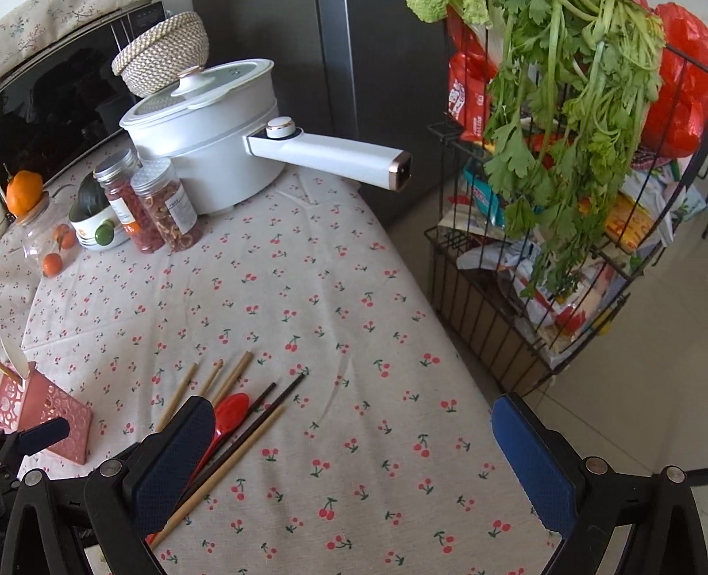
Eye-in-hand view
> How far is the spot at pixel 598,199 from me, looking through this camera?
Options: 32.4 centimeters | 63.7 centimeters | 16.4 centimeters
16.4 centimeters
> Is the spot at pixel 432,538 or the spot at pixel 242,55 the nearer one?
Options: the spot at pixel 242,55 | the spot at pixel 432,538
the spot at pixel 432,538
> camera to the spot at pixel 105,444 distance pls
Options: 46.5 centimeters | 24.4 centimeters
24.4 centimeters
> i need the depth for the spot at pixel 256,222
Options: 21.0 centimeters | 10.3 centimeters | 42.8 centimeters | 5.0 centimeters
42.8 centimeters
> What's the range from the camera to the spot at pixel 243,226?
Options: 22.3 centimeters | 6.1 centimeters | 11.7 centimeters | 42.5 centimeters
42.5 centimeters
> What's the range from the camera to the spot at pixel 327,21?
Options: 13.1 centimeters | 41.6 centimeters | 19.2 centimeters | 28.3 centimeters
41.6 centimeters
